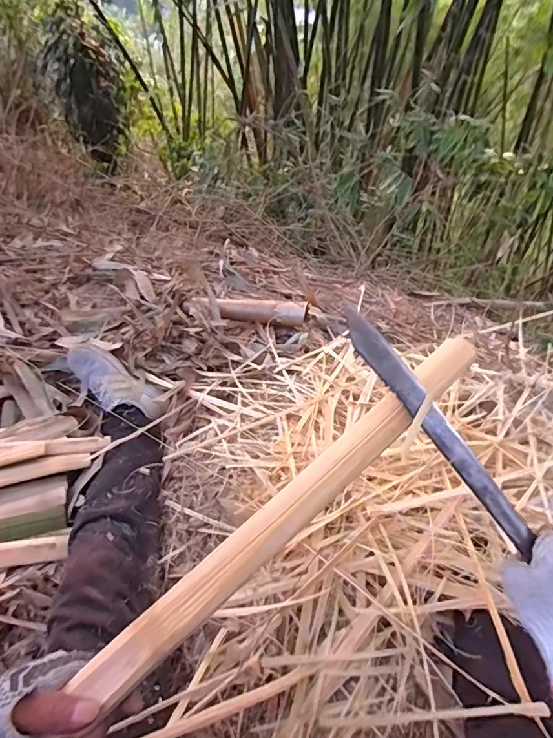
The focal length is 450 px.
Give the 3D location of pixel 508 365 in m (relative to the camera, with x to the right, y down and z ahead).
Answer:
(0.540, -0.008, 1.046)

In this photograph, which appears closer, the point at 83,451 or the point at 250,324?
the point at 83,451

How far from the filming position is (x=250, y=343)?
1.270 metres

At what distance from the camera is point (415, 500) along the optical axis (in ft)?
2.500

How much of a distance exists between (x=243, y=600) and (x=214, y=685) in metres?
0.129

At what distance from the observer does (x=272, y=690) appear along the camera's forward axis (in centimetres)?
62.1

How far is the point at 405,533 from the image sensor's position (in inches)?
29.15

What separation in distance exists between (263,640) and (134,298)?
1028 millimetres

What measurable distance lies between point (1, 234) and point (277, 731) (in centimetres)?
173.7

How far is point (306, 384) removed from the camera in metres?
1.085

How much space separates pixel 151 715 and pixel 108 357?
66.7 cm

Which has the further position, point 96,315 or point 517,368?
point 96,315

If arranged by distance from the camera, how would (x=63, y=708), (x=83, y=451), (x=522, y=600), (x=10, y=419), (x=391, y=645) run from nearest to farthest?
(x=63, y=708) → (x=522, y=600) → (x=391, y=645) → (x=83, y=451) → (x=10, y=419)

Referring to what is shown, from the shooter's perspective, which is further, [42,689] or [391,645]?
[391,645]

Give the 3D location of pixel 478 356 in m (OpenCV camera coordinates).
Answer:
(0.496, -0.031, 1.106)

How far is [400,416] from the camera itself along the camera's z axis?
0.453 metres

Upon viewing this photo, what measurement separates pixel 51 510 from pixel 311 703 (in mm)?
535

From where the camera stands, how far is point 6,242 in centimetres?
159.8

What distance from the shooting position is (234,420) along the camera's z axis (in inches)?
37.97

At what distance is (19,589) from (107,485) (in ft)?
0.647

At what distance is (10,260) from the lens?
1.515m

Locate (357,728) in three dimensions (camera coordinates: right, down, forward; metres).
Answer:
(0.112, 0.497, 0.622)

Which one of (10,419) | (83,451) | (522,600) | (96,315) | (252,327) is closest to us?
(522,600)
